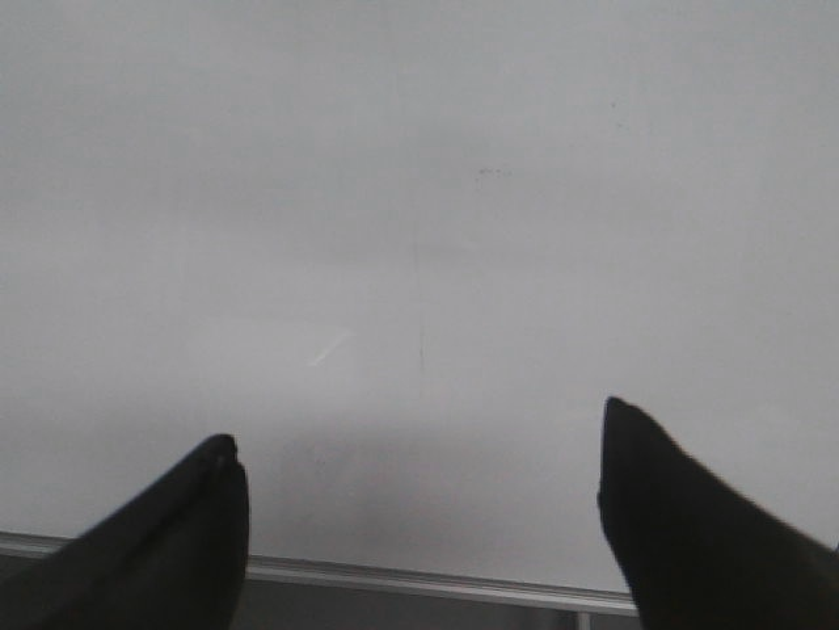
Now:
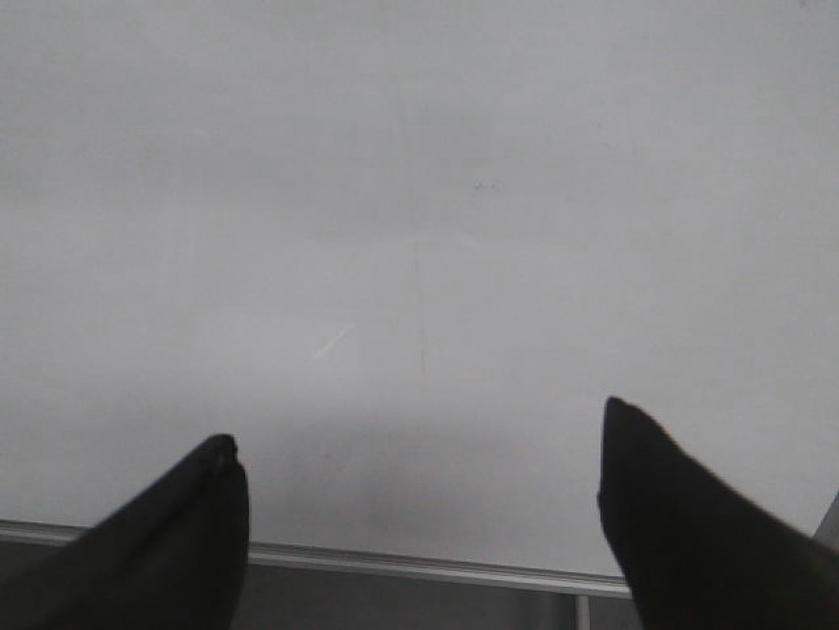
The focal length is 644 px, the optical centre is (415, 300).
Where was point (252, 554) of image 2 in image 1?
[246, 568]
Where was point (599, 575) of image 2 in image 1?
[602, 591]
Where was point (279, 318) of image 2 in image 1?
[273, 323]
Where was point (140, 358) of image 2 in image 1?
[131, 365]
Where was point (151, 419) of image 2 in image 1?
[142, 428]
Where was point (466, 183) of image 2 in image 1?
[463, 183]
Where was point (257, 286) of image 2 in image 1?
[250, 291]
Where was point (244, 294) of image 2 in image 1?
[237, 299]
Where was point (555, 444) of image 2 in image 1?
[557, 454]
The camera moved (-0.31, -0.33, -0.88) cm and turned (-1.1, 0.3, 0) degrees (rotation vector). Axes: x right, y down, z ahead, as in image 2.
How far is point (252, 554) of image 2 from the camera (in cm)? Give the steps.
Match in image 1: (246, 568)
Lens distortion: small
Corrected for the turn = (246, 568) rotated by (1.1, -0.3, 0) degrees = (244, 554)
Disparity in x = 244 - 252 = -8 px, too small to triangulate
Depth ~ 41.3 cm
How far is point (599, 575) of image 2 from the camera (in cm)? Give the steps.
Match in image 1: (602, 591)
Lens distortion: small
Corrected for the turn = (602, 591) rotated by (1.1, -0.3, 0) degrees = (597, 576)
Disparity in x = 597 - 599 = -2 px, too small to triangulate
Depth ~ 40.9 cm
